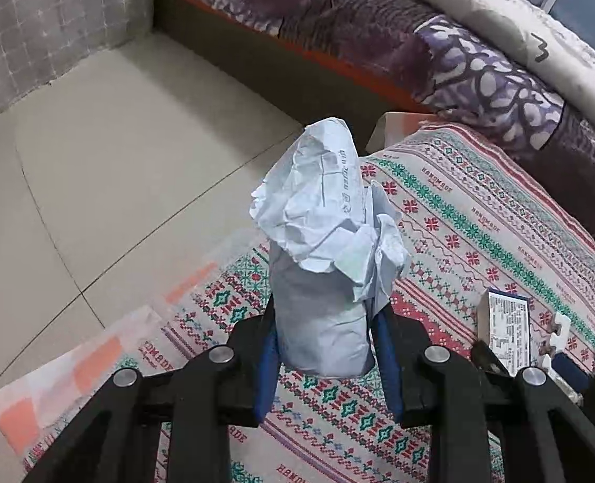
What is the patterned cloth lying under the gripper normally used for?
Covering a surface
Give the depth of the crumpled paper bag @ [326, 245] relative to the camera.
About 3.6 inches.
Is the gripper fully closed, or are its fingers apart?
Fingers apart, partly open
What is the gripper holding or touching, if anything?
It is holding a crumpled white paper bundle between its fingers.
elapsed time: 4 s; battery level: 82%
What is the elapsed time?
4 s
